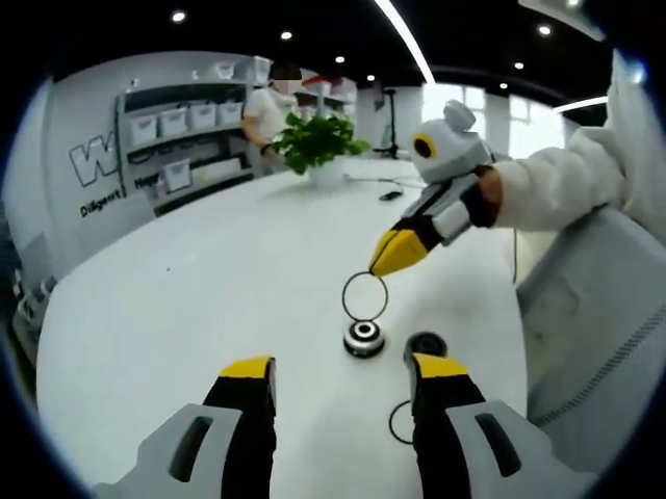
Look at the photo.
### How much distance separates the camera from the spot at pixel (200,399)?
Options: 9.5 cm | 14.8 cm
14.8 cm

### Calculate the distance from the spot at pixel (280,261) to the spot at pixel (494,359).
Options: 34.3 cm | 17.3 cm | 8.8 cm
34.3 cm

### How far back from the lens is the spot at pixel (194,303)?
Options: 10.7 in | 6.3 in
10.7 in

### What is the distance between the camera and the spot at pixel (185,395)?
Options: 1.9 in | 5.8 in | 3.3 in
5.8 in

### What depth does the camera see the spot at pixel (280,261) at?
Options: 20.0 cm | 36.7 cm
36.7 cm

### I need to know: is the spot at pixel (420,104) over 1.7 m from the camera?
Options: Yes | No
Yes

